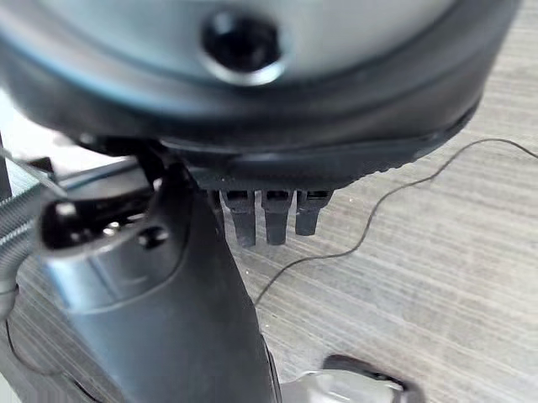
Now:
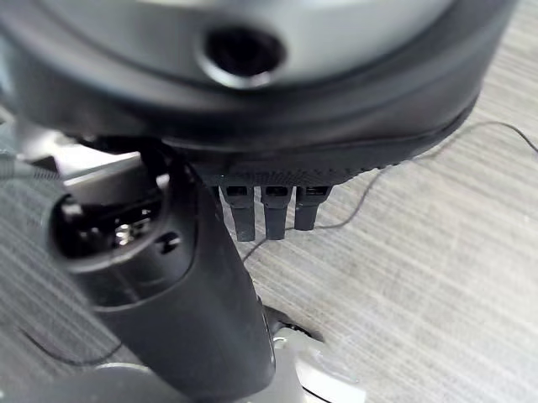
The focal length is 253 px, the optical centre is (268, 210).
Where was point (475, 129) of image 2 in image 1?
[471, 148]
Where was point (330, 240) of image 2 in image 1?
[341, 268]
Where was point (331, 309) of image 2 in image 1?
[352, 335]
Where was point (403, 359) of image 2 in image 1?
[435, 384]
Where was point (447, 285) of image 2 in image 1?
[470, 302]
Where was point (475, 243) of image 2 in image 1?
[491, 256]
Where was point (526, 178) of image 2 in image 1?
[533, 185]
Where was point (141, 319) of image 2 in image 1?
on the gripper
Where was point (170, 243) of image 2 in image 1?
on the gripper
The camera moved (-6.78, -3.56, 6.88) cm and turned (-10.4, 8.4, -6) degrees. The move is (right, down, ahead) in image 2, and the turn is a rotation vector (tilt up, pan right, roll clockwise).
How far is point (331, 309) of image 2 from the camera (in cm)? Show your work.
Match in image 1: (352, 335)
Lens distortion: small
With the camera's turn undone = (352, 335) rotated by (10.4, -8.4, 6) degrees = (298, 284)
Disparity in x = 298 - 331 = -33 px
Pixels from centre = 298 - 268 = 30 px
Depth = (focal length * move right - pixels from centre * move ahead) / disparity = (253 * (-6.78) - 30 * 6.88) / (-33) = (-1715.34 - 206.4) / (-33) = -1921.74 / (-33) = 58.2 cm
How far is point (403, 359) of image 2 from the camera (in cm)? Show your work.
Match in image 1: (435, 384)
Lens distortion: small
With the camera's turn undone = (435, 384) rotated by (10.4, -8.4, 6) degrees = (360, 326)
Disparity in x = 360 - 403 = -43 px
Pixels from centre = 360 - 268 = 92 px
Depth = (focal length * move right - pixels from centre * move ahead) / disparity = (253 * (-6.78) - 92 * 6.88) / (-43) = (-1715.34 - 632.96) / (-43) = -2348.3 / (-43) = 54.6 cm
